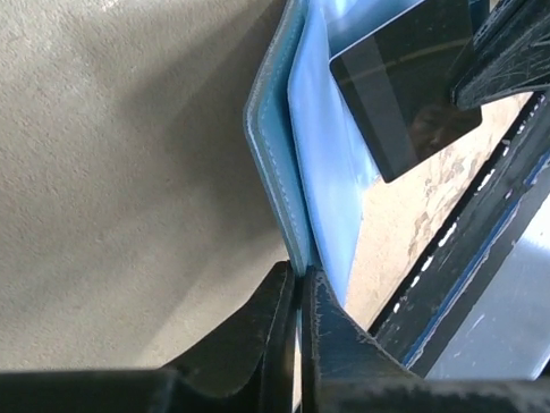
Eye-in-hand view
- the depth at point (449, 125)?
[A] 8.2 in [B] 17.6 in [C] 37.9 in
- [A] 8.2 in
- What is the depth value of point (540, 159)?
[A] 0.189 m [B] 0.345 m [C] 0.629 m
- [B] 0.345 m
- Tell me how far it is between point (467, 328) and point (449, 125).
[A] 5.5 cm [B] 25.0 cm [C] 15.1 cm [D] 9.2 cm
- [B] 25.0 cm
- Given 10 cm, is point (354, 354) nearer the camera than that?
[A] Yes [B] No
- [A] Yes
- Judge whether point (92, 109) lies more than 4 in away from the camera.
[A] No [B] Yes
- [B] Yes
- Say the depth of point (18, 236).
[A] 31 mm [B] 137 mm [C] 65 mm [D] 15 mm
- [B] 137 mm
